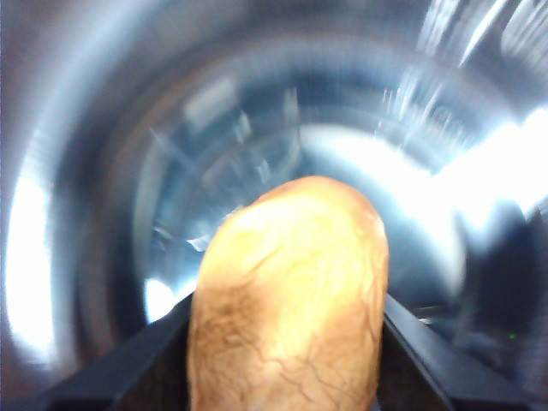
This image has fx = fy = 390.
Prompt: Which one is closer to the lens, the spot at pixel <122, 65> or the spot at pixel <467, 379>, in this image?
Response: The spot at pixel <467, 379>.

Prompt: Is the distance from the camera to the spot at pixel <502, 20> greater than the distance to the spot at pixel <183, 213>?
Response: No.

Prompt: In this picture, how far from the camera is the spot at pixel <352, 82> (m)?
Response: About 0.138 m.

Prompt: Distance of the spot at pixel <76, 234> from the lens (m)?
Response: About 0.153 m.

Prompt: What depth would a depth sensor at the camera report for the spot at pixel <34, 23> (m)?
Response: About 0.104 m.

